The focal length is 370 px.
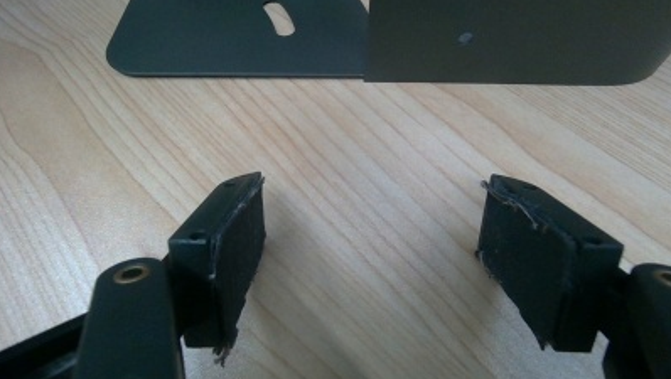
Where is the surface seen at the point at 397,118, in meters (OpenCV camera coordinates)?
(0.022, -0.025, 0.128)

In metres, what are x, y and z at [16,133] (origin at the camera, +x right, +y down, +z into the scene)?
(-0.111, -0.019, 0.126)

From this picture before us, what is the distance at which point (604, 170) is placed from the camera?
0.118m

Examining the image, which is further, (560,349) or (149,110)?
(149,110)

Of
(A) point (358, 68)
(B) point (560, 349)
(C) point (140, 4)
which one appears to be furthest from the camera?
(C) point (140, 4)

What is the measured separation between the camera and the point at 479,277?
0.101 meters

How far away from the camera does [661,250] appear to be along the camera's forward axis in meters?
0.105

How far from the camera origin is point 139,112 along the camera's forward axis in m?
0.131

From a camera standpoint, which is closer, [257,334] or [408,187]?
[257,334]

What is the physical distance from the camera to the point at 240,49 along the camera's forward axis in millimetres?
144

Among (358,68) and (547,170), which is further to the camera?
(358,68)

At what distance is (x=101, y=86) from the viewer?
13.7 cm

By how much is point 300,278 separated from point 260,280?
0.037 feet

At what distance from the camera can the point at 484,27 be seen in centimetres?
11.6

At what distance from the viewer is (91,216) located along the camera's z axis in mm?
111

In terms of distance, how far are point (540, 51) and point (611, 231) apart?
0.063 metres

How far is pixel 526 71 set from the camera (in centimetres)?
13.1

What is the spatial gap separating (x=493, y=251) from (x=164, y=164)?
10.2cm

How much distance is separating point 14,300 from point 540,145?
16.4 centimetres

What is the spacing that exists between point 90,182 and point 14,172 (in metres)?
0.026

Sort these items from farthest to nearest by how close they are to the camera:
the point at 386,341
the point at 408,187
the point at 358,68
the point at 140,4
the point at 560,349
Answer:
the point at 140,4 > the point at 358,68 > the point at 408,187 > the point at 386,341 > the point at 560,349

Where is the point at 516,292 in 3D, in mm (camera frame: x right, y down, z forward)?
(38, 22, 77)
